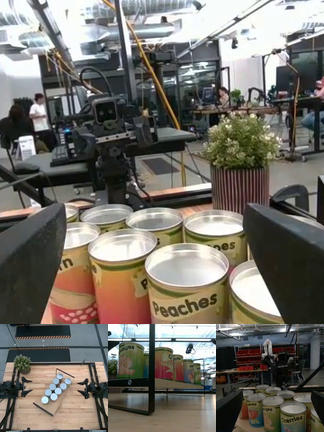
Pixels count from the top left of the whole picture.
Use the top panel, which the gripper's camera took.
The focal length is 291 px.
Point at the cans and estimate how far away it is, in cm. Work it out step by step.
Position in the image: (188, 279)
Opposite edges: (148, 283), (226, 283)
Apparent size = 226 - 148 = 78 px
Real size ≈ 6.0 cm
Depth = focal length · real size / apparent size = 291 · 6.0 / 78 = 22.4 cm
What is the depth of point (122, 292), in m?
0.261
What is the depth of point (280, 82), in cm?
414.9
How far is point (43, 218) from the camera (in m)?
0.088
